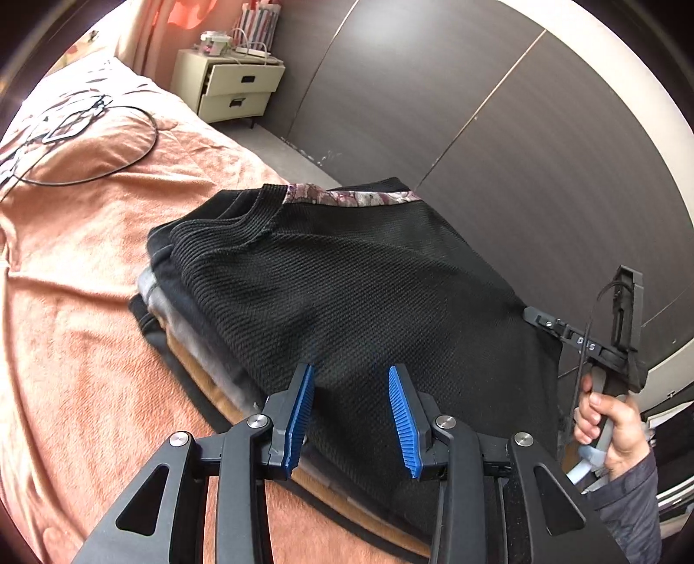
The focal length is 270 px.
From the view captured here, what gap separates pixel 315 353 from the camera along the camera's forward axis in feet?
0.460

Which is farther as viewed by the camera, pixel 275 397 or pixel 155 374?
pixel 155 374

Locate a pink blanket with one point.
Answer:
[87,260]

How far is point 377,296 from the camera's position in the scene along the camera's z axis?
0.180 metres

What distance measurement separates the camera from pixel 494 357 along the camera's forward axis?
0.697ft

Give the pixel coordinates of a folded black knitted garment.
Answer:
(347,278)

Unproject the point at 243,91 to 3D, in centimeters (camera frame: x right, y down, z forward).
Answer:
(-47.7, -95.8, 86.9)

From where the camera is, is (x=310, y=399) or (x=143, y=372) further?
(x=143, y=372)

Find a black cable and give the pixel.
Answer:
[134,167]

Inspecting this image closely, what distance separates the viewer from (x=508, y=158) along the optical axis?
0.728 m

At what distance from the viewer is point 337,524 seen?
0.140 m

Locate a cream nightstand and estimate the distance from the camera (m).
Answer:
(230, 87), 0.796 m

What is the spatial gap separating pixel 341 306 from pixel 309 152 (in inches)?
48.56

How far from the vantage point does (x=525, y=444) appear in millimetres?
60

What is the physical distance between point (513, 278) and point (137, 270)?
45.63 inches

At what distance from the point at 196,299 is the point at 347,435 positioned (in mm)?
109

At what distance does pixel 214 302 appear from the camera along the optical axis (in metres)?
0.128

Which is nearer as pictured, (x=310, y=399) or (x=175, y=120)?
(x=310, y=399)

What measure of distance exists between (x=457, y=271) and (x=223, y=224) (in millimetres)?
207

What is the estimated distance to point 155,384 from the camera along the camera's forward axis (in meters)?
0.141

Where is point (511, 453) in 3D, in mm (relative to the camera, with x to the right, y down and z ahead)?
(50, 46, 61)
